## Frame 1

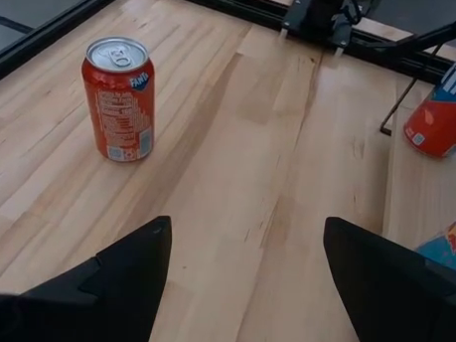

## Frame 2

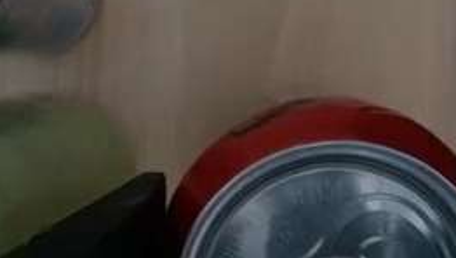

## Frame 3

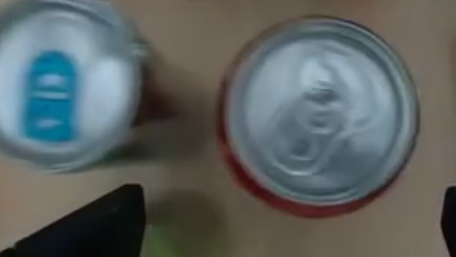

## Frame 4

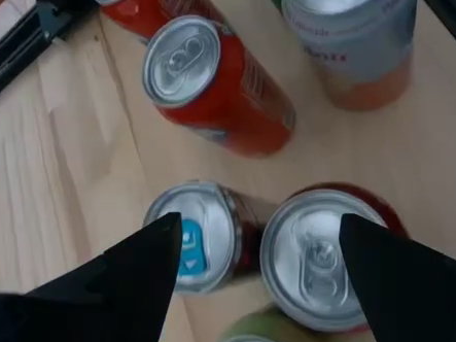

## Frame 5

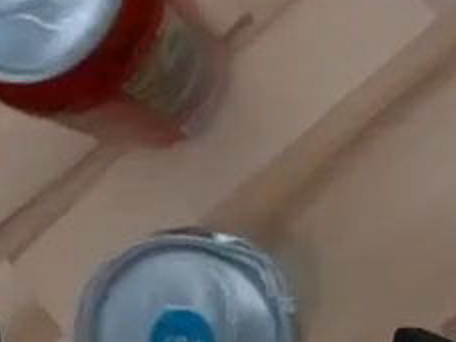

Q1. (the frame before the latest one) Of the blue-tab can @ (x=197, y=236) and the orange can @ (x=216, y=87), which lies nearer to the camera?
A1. The blue-tab can

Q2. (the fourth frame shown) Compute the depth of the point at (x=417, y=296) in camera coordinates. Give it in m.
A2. Roughly 0.068 metres

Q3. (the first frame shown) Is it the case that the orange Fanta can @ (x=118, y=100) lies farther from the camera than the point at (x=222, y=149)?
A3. No

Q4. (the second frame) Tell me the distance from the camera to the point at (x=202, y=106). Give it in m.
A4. Roughly 0.217 metres

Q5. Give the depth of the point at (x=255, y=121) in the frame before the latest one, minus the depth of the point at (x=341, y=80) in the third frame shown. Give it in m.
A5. 0.072 metres

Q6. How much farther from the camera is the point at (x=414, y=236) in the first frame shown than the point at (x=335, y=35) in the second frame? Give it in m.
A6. 0.104 metres

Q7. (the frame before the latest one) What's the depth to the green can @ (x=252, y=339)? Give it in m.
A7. Roughly 0.141 metres

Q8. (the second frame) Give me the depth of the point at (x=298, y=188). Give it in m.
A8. Roughly 0.095 metres

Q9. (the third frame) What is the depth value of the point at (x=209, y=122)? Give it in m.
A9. Roughly 0.273 metres

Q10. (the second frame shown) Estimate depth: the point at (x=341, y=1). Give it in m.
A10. Roughly 0.210 metres

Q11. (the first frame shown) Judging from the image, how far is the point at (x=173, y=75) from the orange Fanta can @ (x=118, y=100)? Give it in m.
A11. Roughly 0.206 metres

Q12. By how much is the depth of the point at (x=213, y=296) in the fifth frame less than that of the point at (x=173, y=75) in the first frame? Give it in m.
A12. 0.335 metres

